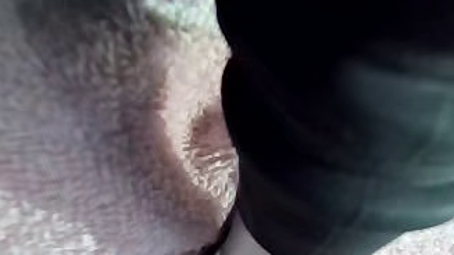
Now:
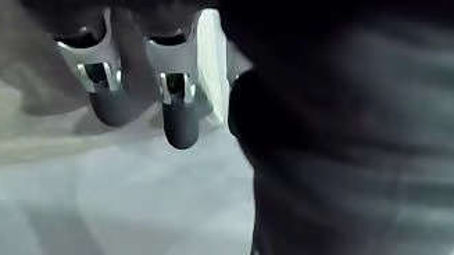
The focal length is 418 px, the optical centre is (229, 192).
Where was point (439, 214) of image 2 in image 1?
on the gripper
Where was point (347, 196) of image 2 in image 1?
on the gripper
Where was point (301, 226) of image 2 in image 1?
on the gripper
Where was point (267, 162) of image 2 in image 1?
on the gripper
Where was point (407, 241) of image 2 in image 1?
on the gripper
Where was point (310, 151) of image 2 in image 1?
on the gripper
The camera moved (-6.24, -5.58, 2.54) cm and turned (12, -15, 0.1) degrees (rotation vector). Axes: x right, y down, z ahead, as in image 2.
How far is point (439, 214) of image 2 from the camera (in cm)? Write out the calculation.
In image 1: it moves with the camera, so can't triangulate
Depth by eye ~ 6.2 cm
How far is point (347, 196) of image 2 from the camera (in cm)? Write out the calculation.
In image 1: it moves with the camera, so can't triangulate
Depth by eye ~ 6.2 cm
